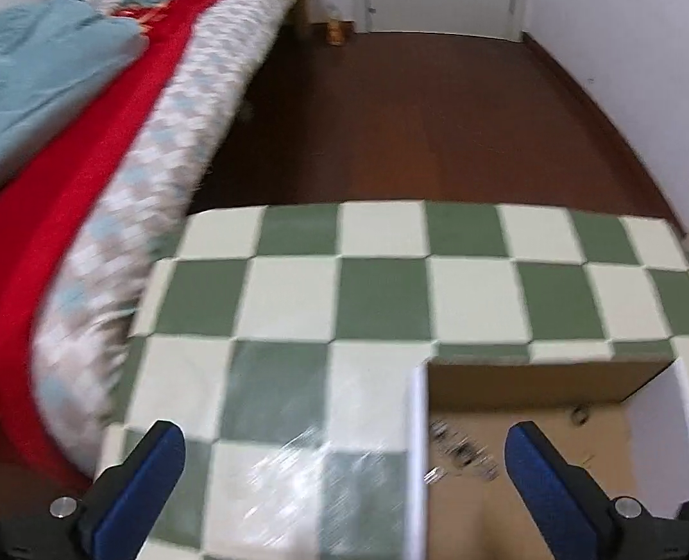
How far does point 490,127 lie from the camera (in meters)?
1.21

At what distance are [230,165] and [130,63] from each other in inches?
22.69

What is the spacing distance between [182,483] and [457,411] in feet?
0.63

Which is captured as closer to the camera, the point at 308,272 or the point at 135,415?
the point at 135,415

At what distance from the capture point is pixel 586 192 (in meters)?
1.01

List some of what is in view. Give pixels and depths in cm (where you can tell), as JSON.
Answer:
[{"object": "brown wood floor", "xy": [423, 85], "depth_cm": 139.8}, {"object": "clear plastic sheet", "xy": [289, 489]}, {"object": "bed", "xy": [19, 143]}, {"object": "box", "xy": [478, 537], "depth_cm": 19.2}]

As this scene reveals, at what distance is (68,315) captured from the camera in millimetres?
289

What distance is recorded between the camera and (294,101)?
136.0 cm

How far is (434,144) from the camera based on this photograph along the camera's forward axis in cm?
114.8

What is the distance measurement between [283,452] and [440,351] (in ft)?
0.42

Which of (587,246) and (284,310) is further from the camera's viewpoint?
(587,246)

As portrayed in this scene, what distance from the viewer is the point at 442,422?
0.24 meters

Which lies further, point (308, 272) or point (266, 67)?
point (266, 67)

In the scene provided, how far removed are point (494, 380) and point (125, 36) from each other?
783 mm

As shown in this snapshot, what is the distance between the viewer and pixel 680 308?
0.27 metres

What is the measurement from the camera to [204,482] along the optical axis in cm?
22.3

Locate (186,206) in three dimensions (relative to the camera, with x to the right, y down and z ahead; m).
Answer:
(-0.195, -0.093, 0.456)

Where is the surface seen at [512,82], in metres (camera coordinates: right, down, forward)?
(0.723, -0.867, 1.441)
